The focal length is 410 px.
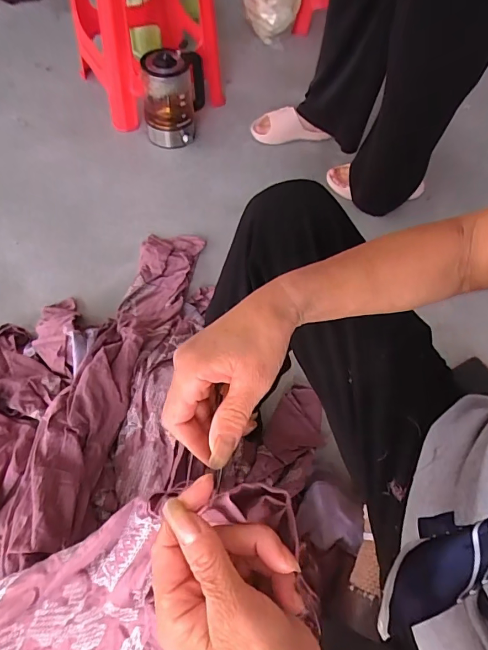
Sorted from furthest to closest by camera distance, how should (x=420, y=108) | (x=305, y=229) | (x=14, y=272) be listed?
(x=420, y=108), (x=14, y=272), (x=305, y=229)

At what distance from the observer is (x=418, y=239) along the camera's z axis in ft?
1.112

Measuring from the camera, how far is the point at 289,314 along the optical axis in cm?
26.9

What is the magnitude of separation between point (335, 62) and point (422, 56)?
22.8 centimetres

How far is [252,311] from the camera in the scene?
264mm

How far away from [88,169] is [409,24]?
0.765 meters

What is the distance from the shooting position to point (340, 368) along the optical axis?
42.9cm

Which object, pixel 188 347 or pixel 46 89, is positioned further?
pixel 46 89

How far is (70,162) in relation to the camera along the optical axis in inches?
40.90

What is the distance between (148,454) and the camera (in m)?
0.583

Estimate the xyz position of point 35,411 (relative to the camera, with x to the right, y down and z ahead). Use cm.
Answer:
(-31.3, 13.0, 61.6)

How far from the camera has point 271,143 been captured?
3.805ft

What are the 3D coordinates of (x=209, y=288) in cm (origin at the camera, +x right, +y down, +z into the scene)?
(-7.3, -7.8, 87.1)

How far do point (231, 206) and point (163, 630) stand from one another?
98.5 centimetres

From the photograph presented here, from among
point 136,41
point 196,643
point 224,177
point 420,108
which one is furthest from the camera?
point 136,41

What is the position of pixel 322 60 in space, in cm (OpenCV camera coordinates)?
(19.1, -64.7, 100.3)

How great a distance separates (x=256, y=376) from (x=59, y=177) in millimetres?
966

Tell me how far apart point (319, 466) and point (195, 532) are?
1.755 feet

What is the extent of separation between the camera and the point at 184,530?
215 millimetres

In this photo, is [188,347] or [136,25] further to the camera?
[136,25]

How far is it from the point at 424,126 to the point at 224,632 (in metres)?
1.135

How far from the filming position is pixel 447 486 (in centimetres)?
32.8
